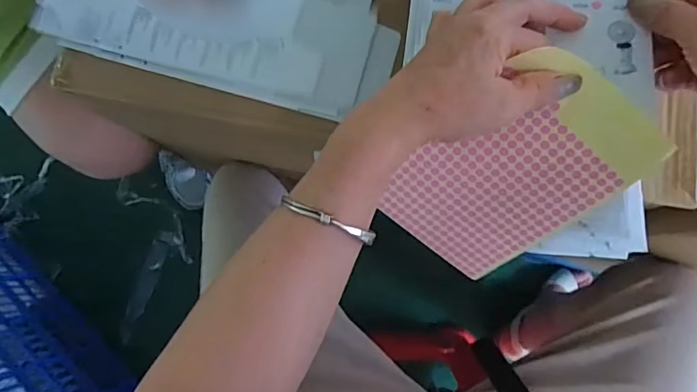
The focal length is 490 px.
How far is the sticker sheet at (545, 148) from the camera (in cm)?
33.1
